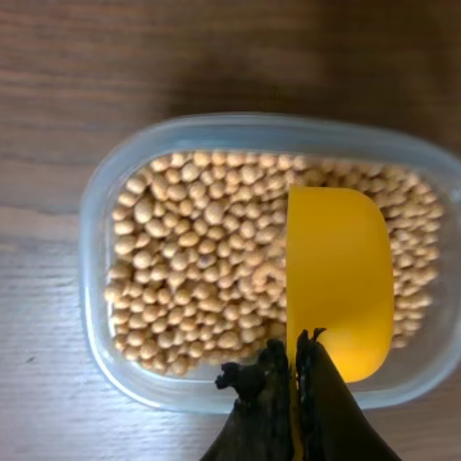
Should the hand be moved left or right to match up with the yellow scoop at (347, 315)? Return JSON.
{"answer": "right"}
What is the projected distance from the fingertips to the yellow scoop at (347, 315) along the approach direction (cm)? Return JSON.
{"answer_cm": 2.3}
